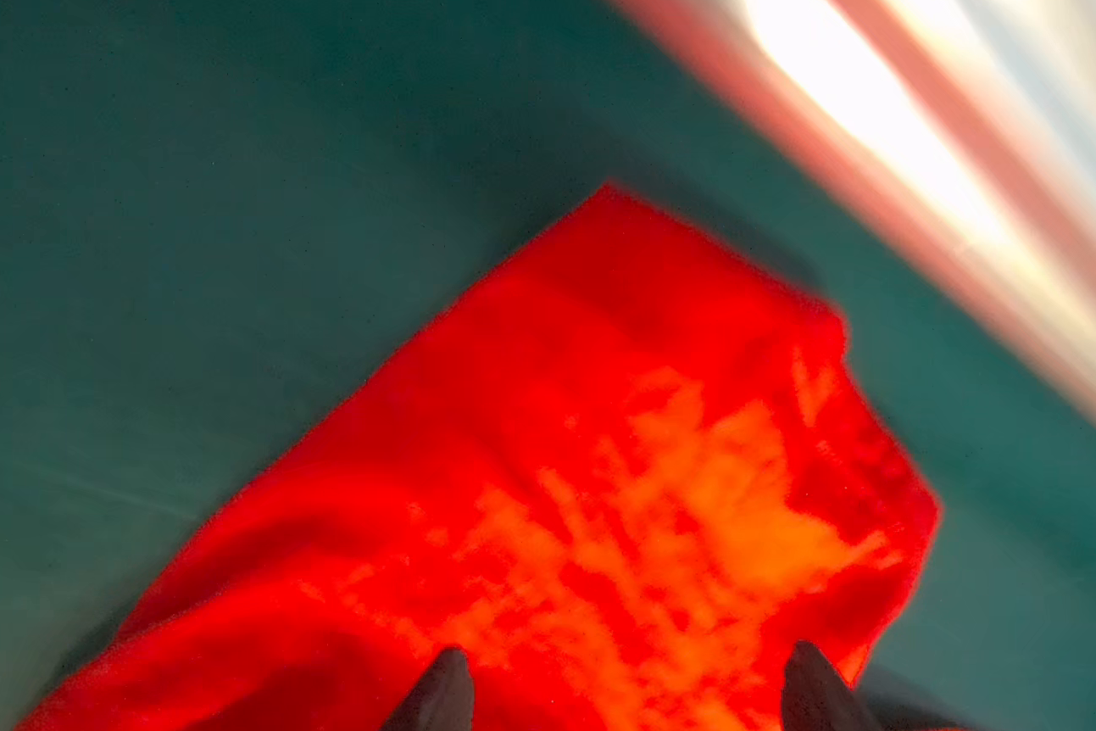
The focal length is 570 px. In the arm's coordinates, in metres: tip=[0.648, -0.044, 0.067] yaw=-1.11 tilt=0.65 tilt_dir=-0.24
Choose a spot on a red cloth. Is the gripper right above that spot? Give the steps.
Red cloth: at (611, 490)
Spot straight below the gripper: (535, 551)
Offset right in the image ~ 0.020 m
Offset up in the image ~ 0.011 m
Image right, in the arm's axes = (cos(yaw), sin(yaw)) = (cos(-1.11), sin(-1.11)) = (0.445, -0.896)
Image up, in the arm's axes = (-sin(yaw), cos(yaw)) = (0.896, 0.445)
Move = offset right * image right + offset up * image up = 0.020 * (0.445, -0.896) + 0.011 * (0.896, 0.445) = (0.019, -0.013) m
Target = tip + move = (0.648, -0.044) + (0.019, -0.013) = (0.667, -0.057) m
Distance to move = sqrt(0.019**2 + (-0.013)**2) = 0.023 m
Lined up (within 0.02 m)? 0.023 >= 0.02, so no
